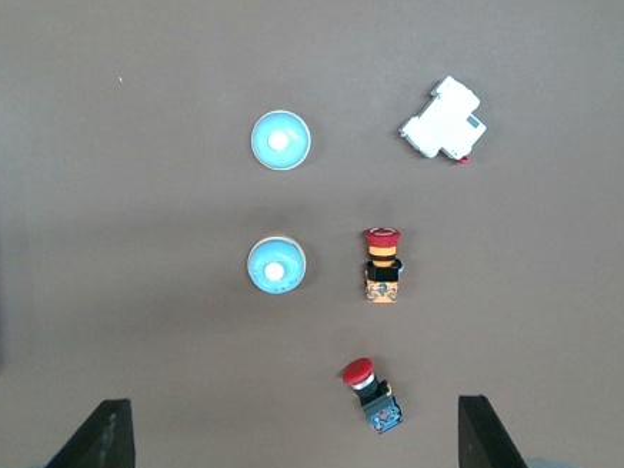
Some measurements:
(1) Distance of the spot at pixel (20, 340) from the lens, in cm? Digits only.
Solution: 64.7
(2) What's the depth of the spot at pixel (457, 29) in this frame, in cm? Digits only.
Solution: 57.0
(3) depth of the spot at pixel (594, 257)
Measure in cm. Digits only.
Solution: 60.8
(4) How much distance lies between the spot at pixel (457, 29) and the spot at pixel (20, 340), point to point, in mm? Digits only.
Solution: 598
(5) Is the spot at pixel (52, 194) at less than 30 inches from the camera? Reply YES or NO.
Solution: YES.
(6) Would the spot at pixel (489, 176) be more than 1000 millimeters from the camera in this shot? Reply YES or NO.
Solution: NO.
